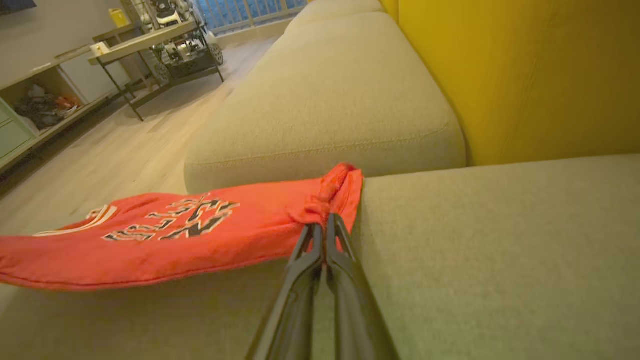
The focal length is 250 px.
Q: What distance is the point at 87,144 from the camera at, in mm? Number only.
A: 1702
Q: What distance is the point at 312,20 from the camera at, in mm? Number only.
A: 1336
Q: What distance is the point at 247,282 from the camera at, in mm? Number only.
A: 199
Q: What distance is the point at 310,96 from the camera at, in mm? Number only.
A: 507
